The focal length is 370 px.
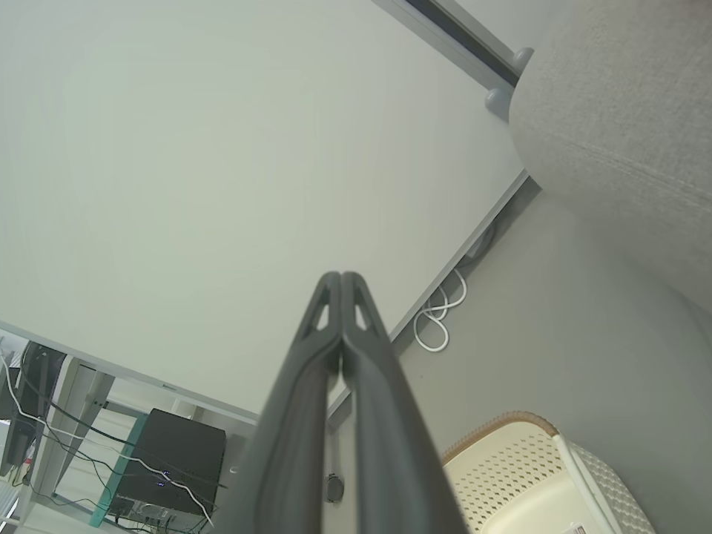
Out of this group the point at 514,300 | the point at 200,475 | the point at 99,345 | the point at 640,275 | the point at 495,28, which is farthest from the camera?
the point at 200,475

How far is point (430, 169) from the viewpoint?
734mm

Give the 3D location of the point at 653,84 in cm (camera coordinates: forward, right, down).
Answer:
(22.7, 18.8, -11.6)

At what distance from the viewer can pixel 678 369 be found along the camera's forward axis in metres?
0.450

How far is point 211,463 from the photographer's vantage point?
6.411ft

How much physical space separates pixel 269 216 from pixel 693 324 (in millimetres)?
692

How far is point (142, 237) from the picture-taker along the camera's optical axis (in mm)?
730

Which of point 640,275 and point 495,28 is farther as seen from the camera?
point 495,28

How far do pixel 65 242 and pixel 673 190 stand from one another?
93.0cm

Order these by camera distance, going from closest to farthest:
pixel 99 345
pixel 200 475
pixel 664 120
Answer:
1. pixel 664 120
2. pixel 99 345
3. pixel 200 475

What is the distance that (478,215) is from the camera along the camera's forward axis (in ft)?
2.617

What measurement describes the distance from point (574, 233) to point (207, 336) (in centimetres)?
81.9

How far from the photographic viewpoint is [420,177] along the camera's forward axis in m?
0.741

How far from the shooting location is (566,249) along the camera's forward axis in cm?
68.1

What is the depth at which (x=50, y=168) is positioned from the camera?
2.105 feet

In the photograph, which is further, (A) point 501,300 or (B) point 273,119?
(A) point 501,300

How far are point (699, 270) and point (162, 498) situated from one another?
2074 mm

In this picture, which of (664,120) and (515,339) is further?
(515,339)

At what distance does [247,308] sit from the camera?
84.3 cm

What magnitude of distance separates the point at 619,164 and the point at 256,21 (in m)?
0.579

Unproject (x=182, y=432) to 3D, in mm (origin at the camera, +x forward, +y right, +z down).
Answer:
(1997, -972, 930)

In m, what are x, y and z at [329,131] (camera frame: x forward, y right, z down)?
(0.676, -0.050, -0.253)

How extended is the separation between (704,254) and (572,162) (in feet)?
0.425
